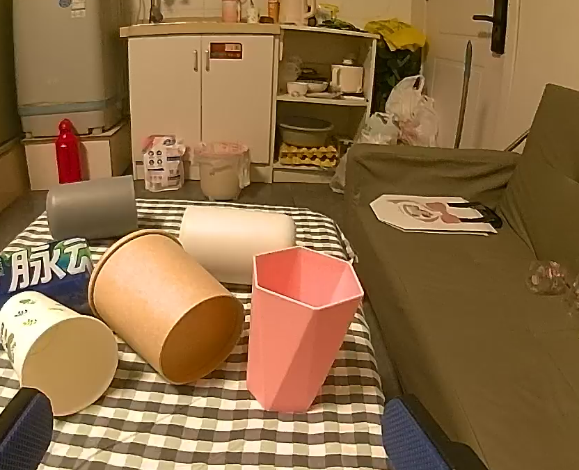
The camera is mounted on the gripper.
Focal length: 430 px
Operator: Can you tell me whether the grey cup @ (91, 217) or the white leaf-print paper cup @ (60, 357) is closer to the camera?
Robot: the white leaf-print paper cup
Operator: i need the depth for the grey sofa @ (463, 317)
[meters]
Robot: roughly 0.746 m
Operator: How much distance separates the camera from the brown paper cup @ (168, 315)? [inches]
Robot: roughly 9.9 in
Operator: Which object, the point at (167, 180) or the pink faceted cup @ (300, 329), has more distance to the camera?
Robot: the point at (167, 180)
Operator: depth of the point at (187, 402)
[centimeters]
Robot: roughly 26.8 cm
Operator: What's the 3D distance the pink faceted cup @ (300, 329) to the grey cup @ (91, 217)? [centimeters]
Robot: roughly 31.0 cm
